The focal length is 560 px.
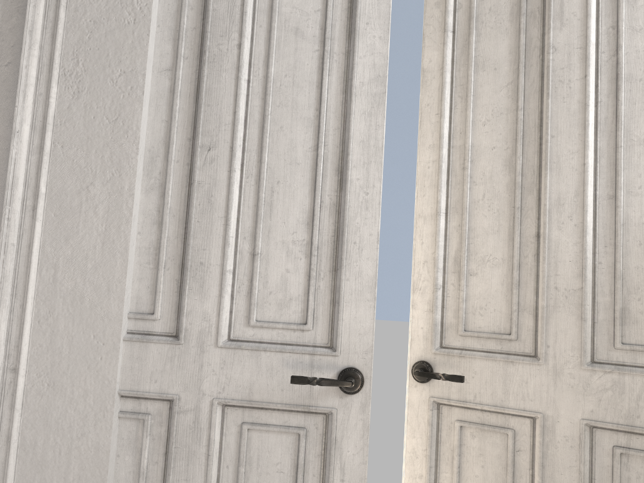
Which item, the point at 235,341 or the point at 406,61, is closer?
the point at 235,341

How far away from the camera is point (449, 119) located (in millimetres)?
2091

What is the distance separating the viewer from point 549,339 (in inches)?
71.4

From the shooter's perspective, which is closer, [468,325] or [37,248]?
[37,248]

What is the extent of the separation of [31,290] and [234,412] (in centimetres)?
76

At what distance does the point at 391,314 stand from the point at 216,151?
41757 millimetres

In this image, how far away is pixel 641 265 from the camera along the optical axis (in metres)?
1.73

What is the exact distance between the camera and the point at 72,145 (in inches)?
72.1

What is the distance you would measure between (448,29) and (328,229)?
969 millimetres

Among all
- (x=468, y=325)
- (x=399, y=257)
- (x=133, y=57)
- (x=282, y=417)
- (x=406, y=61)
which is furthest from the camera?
(x=399, y=257)

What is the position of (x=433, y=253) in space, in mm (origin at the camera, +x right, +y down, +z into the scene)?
(409, 27, 2041)

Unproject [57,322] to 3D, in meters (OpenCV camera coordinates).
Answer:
(-0.84, 0.24, 1.77)

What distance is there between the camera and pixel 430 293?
6.66ft

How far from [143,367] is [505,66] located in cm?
162

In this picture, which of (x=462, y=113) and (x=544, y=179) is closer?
(x=544, y=179)

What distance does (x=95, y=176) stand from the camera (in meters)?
1.81

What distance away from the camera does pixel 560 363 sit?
1790 millimetres

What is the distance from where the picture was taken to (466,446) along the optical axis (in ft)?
6.32

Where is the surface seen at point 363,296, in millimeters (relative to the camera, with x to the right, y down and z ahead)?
(127, 152, 1691)

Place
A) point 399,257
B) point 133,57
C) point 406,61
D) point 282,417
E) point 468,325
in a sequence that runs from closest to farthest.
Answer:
point 282,417 < point 133,57 < point 468,325 < point 406,61 < point 399,257

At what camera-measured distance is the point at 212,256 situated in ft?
5.77

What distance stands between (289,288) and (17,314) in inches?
34.6

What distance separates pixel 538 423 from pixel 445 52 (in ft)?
4.46
